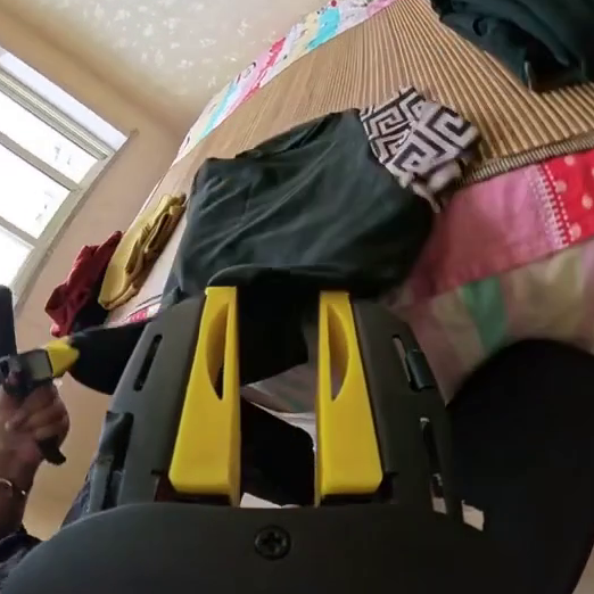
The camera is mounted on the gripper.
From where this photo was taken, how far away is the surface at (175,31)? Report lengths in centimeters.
156.6 centimeters.
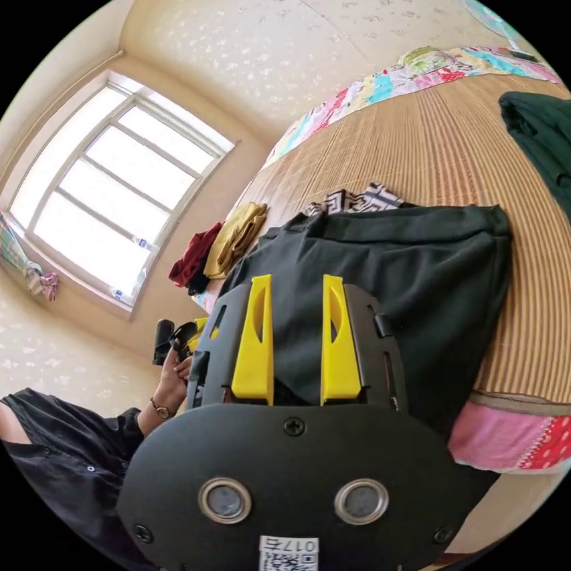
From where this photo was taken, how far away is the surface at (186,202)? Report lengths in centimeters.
161.1 centimeters.
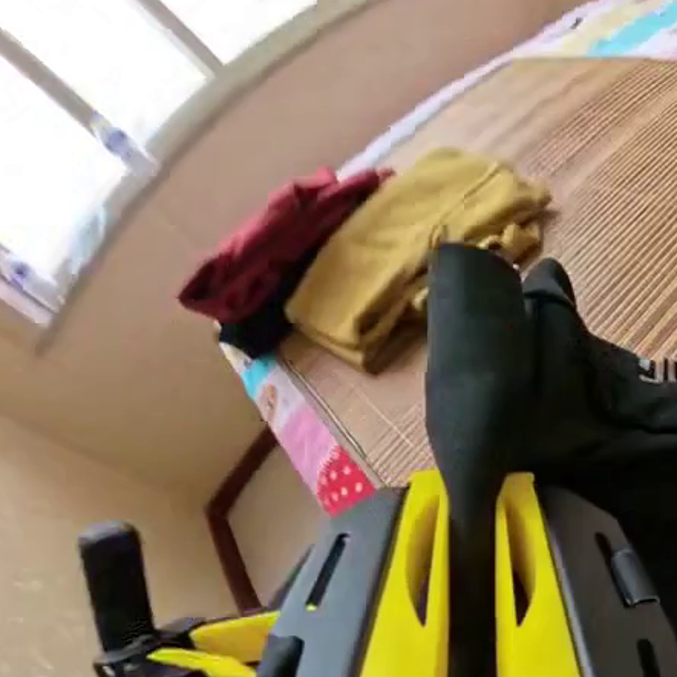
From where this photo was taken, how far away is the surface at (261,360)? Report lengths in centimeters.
60.3 centimeters.
